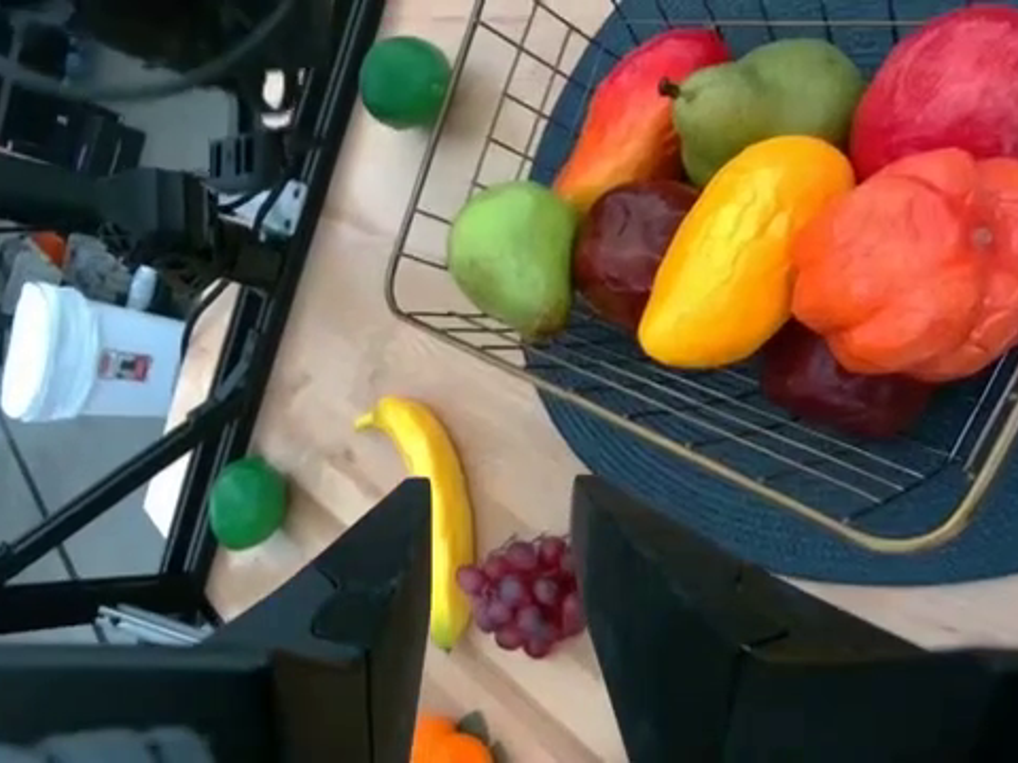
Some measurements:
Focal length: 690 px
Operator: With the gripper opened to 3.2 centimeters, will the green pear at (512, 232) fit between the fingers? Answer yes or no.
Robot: No
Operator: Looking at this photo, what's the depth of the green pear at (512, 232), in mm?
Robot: 351
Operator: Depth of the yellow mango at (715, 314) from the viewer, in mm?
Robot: 266
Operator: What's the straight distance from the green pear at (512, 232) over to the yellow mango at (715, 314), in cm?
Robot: 12.1
